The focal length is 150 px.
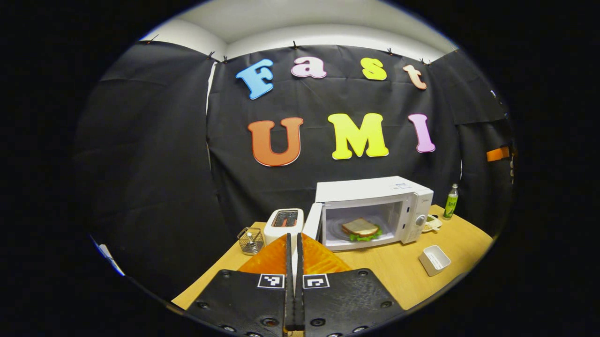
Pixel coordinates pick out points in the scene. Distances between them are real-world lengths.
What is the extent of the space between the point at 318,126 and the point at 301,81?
1.131 ft

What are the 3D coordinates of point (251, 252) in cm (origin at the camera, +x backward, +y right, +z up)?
(-44.6, -16.5, -33.3)

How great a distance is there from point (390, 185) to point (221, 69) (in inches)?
49.46

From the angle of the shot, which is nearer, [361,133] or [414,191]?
[414,191]

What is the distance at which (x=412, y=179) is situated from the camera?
0.716 meters

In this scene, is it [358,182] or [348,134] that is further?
[348,134]

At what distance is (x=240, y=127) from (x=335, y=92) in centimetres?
59.5

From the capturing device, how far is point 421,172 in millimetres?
705

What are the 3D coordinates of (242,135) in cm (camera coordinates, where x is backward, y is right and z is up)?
(-77.0, -31.0, 22.1)

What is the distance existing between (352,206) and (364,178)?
1.423 feet

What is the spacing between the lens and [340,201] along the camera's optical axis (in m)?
0.387

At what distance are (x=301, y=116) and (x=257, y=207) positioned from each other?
0.623m

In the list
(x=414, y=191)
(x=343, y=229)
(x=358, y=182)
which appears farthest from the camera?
(x=358, y=182)

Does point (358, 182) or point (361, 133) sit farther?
point (361, 133)

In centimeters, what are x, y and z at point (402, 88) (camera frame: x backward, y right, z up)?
(-66.9, 70.3, 63.2)

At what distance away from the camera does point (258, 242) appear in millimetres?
471

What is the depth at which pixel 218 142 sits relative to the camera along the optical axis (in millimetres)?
753

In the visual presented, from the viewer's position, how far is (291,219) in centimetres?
46.4

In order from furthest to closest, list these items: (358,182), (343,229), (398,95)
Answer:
1. (398,95)
2. (358,182)
3. (343,229)

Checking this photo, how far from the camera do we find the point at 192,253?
0.533 m

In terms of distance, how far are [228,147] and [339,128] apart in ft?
2.040

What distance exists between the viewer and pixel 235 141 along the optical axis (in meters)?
0.766

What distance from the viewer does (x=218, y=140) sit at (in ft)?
2.469
